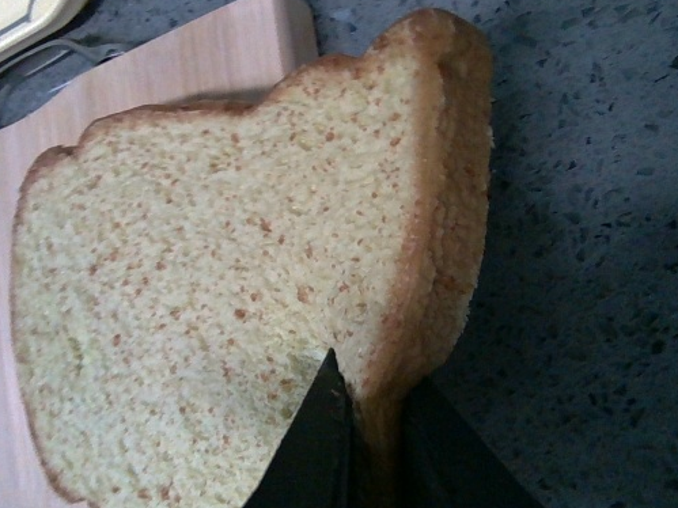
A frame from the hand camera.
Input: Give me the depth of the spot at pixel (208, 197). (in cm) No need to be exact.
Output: Around 11 centimeters.
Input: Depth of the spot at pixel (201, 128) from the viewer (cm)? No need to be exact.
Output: It's 11 centimeters away.
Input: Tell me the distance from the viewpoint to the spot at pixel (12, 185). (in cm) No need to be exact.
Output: Its depth is about 18 centimeters.
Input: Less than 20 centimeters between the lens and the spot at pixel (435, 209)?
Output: yep
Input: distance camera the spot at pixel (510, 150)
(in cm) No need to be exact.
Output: It's about 11 centimeters away.
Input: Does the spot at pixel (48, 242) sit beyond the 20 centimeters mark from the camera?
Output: nope
